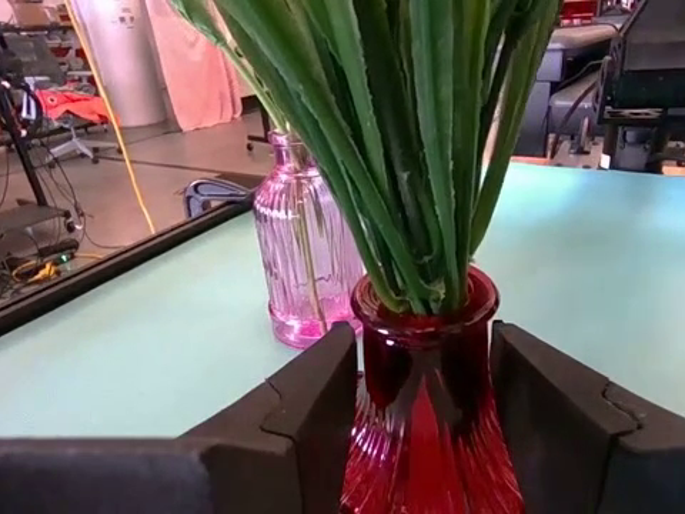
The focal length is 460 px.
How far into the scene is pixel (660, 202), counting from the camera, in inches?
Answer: 16.7
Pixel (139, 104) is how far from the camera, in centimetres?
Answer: 471.9
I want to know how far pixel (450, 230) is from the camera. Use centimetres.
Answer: 8.0
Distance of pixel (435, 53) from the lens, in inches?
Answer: 2.6
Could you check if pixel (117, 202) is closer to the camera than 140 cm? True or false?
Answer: false
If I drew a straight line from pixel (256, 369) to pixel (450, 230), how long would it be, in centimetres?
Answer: 21.4
